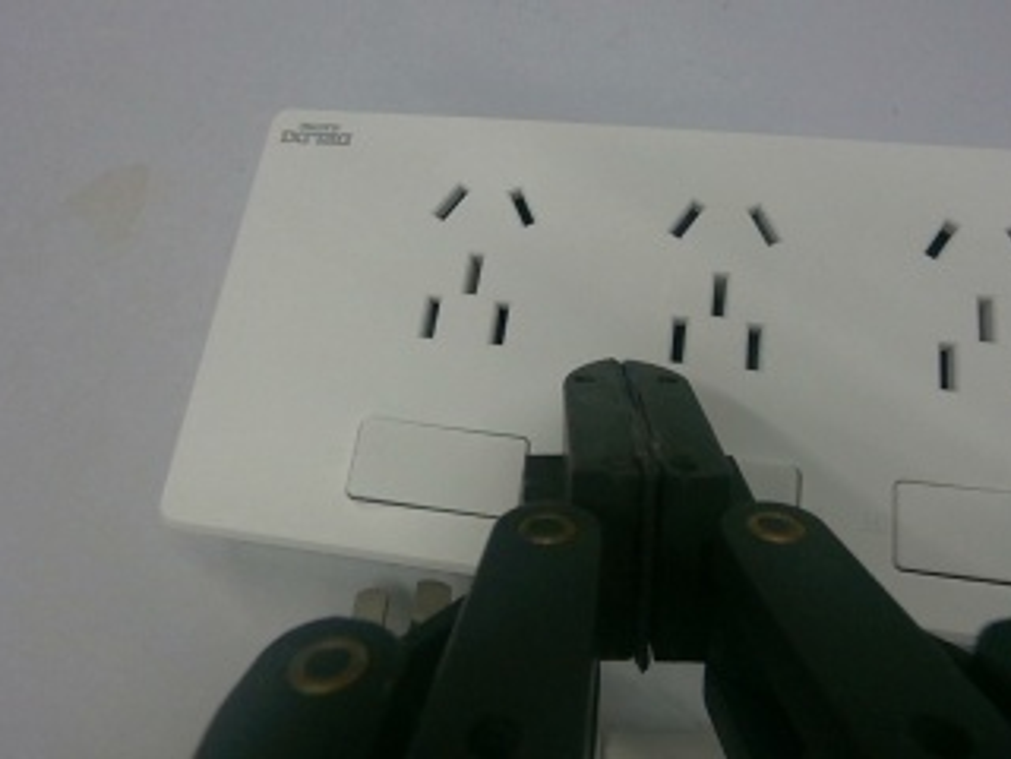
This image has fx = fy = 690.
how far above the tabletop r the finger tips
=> 1.1 inches
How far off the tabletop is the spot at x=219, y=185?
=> 0.0 inches
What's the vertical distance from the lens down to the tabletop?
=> 5.4 inches
